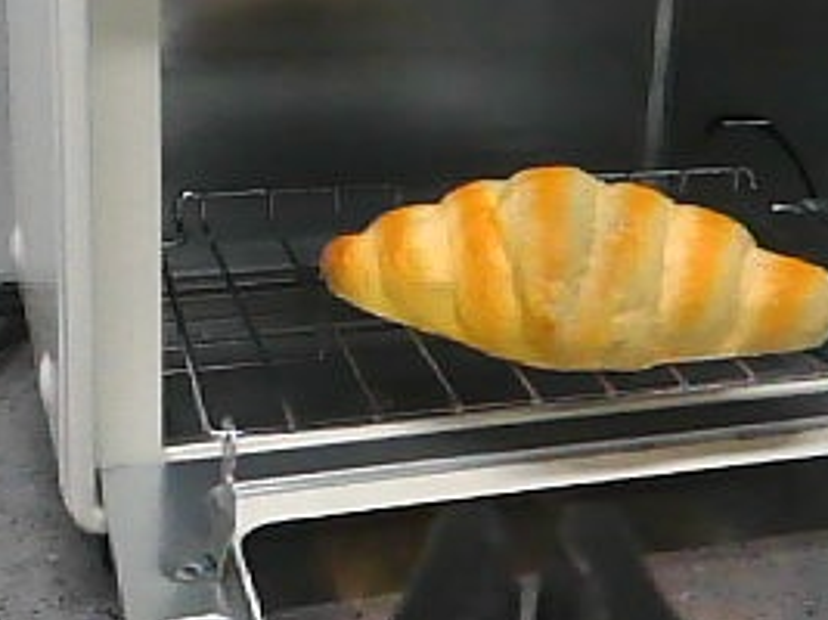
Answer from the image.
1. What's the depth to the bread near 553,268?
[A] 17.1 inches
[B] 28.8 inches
A
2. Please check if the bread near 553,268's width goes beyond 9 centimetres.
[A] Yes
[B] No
B
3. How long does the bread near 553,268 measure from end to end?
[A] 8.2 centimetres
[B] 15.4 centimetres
B
